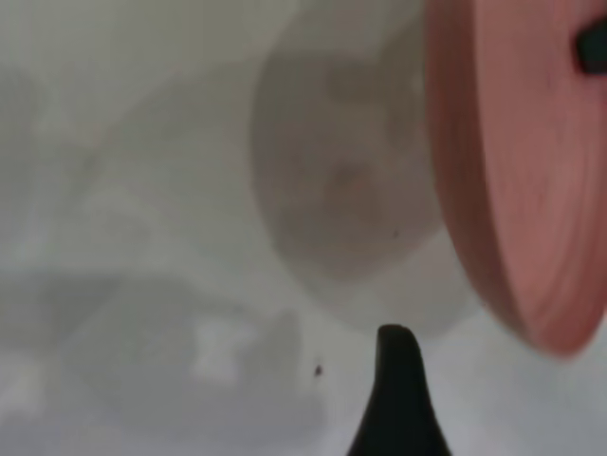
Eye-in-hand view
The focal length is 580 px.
measured depth of the point at [410, 274] (cm) ... 33.1
depth reading for the point at [276, 361] (cm) ... 29.5
the point at [143, 123] → the point at [230, 231] length (cm) ... 6.8
the point at [448, 405] camera range (cm) ... 32.8
